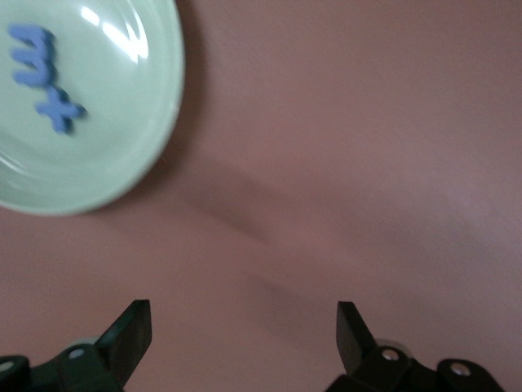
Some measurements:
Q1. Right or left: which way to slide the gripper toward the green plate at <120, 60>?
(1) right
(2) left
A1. 2

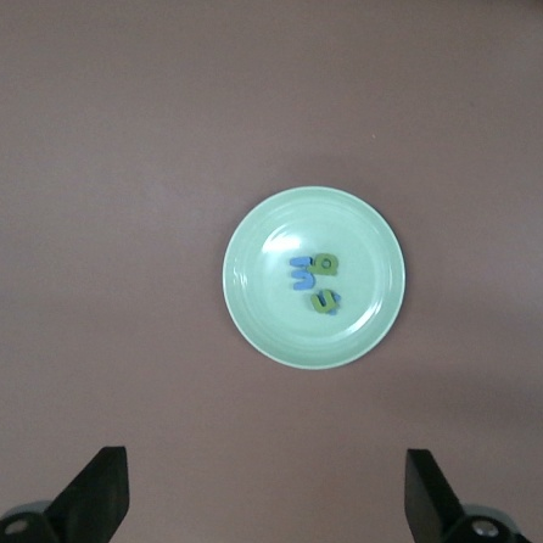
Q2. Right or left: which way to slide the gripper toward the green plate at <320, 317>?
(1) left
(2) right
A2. 2

